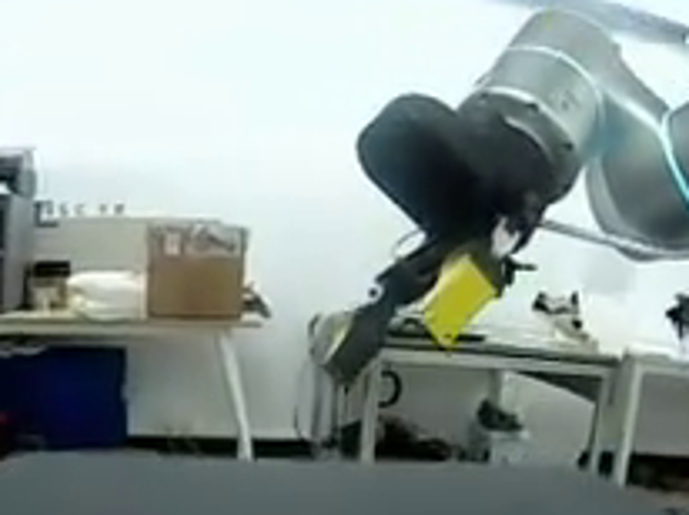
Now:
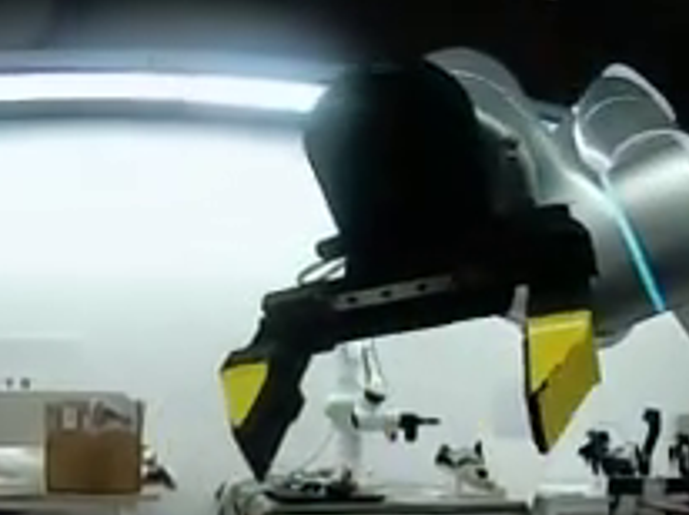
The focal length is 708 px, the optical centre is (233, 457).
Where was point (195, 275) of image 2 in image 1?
[300, 105]
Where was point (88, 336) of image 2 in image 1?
[185, 163]
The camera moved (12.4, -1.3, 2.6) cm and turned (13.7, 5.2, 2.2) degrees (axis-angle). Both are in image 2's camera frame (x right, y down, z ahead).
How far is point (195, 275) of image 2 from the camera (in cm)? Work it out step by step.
In image 1: (300, 105)
Lens distortion: too large to triangulate
Estimated depth ≈ 314.2 cm
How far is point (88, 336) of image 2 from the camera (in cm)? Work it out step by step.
In image 1: (185, 163)
Lens distortion: too large to triangulate
Estimated depth ≈ 308.1 cm
